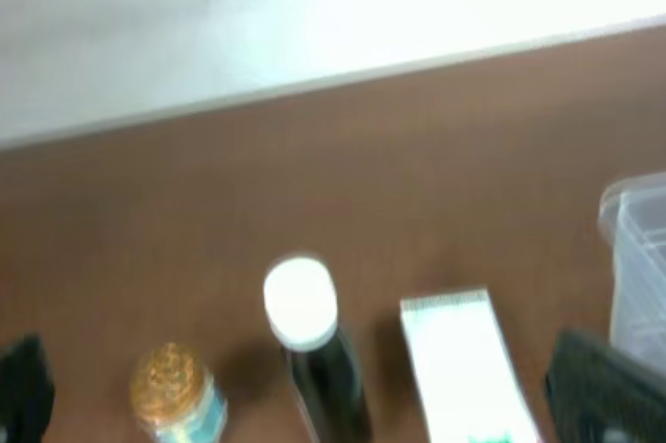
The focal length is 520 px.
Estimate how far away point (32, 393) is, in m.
0.09
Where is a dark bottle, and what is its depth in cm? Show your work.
Location: (299, 295)
Edge pixels: (288, 365), (350, 346)
Apparent size = sqrt((350 - 288)^2 + (365 - 346)^2) = 65 px
Actual size ≈ 2.9 cm
Distance = focal length * actual size / apparent size = 520 * 2.9 / 65 = 23.2 cm
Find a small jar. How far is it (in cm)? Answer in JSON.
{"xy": [177, 399], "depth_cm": 26.1}
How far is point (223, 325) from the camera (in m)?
0.36
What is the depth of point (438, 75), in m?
0.59
